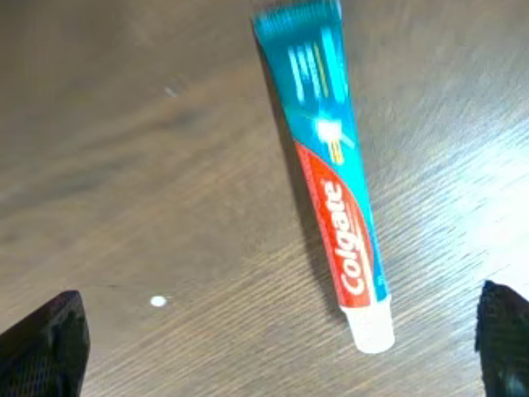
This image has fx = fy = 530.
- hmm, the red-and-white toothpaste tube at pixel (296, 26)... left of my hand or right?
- That's right.
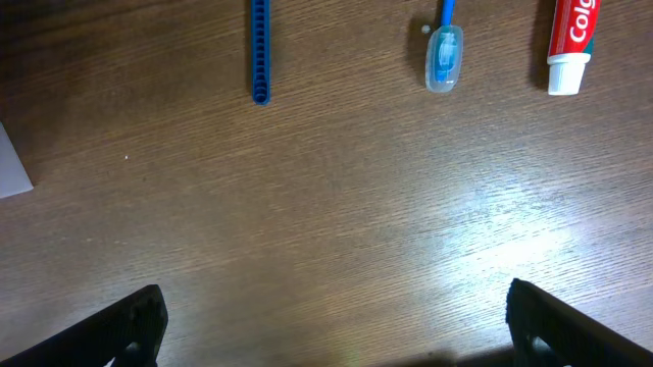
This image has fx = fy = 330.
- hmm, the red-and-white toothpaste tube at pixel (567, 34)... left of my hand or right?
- That's right.
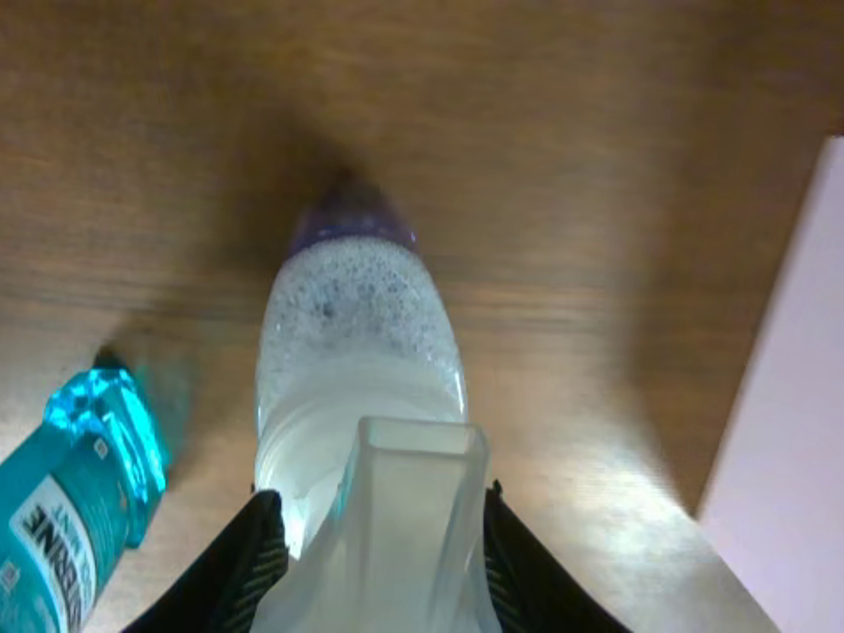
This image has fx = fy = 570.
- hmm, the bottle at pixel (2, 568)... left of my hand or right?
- That's left.
